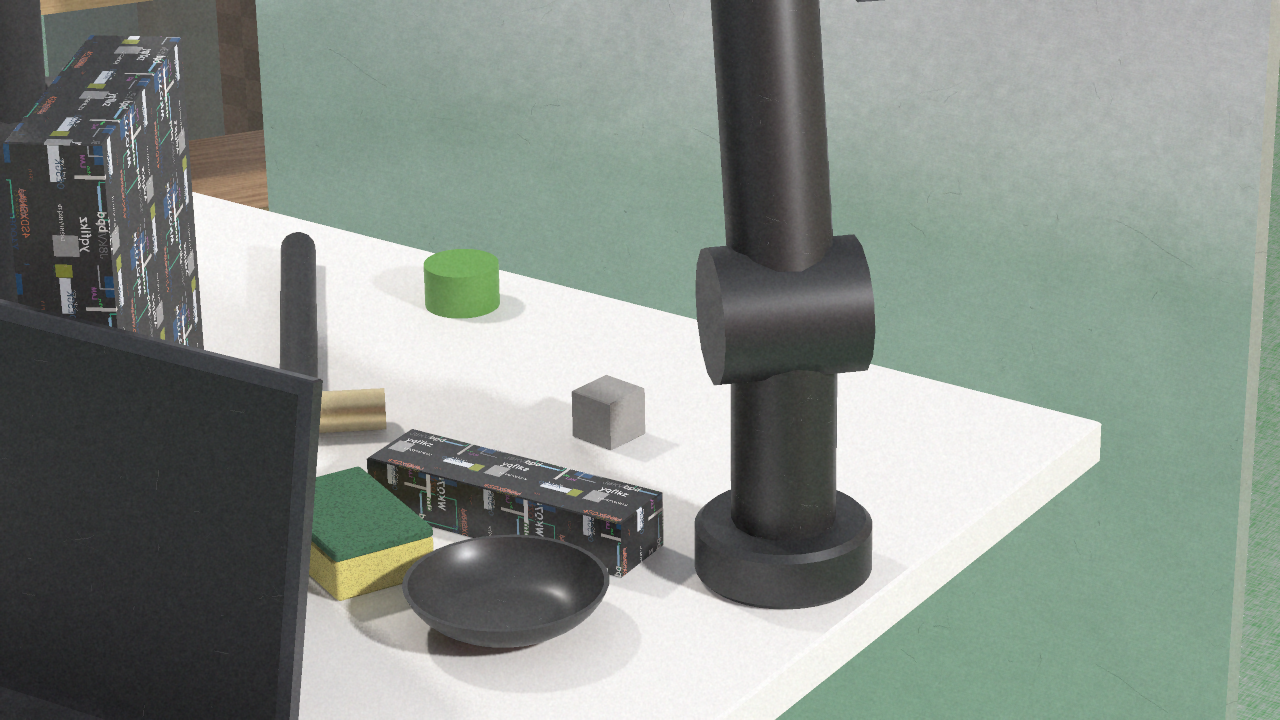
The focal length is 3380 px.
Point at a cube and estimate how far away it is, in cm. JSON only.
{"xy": [608, 412], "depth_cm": 212.0}
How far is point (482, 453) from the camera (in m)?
2.05
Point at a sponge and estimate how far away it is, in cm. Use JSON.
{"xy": [362, 535], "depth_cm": 195.8}
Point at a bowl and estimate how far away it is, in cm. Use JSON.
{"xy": [506, 589], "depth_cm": 195.3}
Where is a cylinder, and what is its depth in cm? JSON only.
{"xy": [461, 283], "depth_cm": 231.5}
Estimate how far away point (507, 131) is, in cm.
262.7
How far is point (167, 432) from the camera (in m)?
1.75
